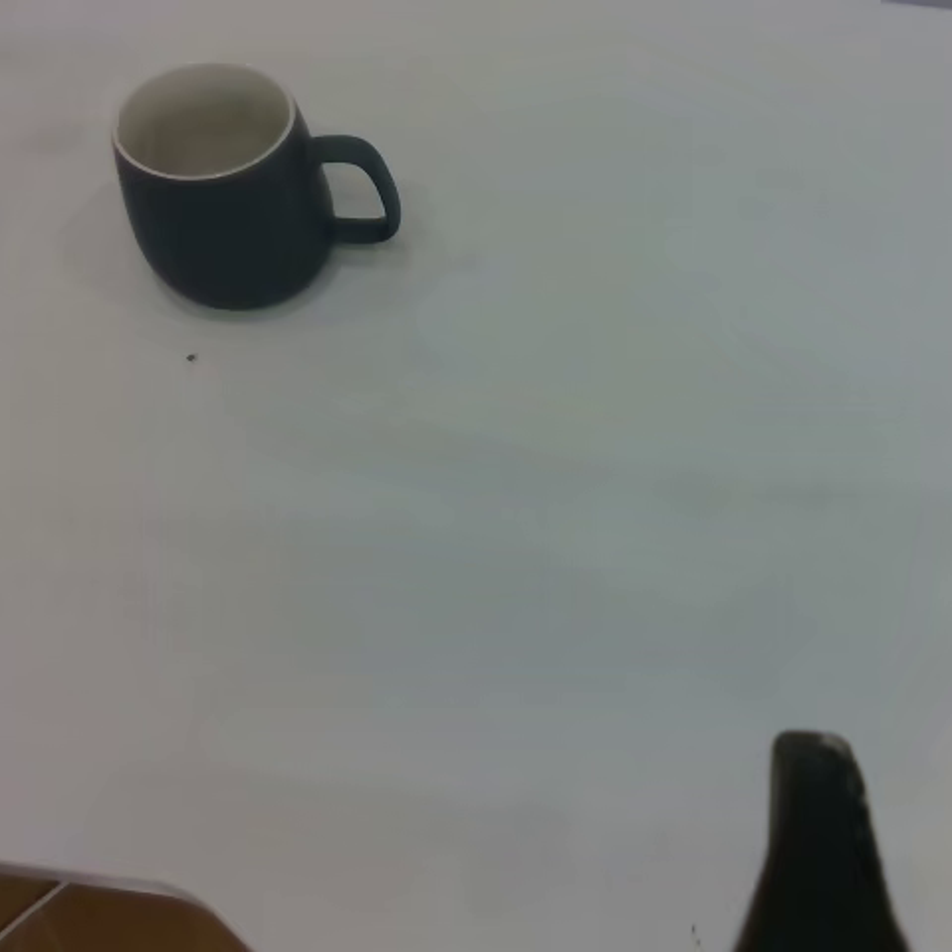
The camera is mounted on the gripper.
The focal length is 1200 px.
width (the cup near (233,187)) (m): 0.102
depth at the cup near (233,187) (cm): 53.8
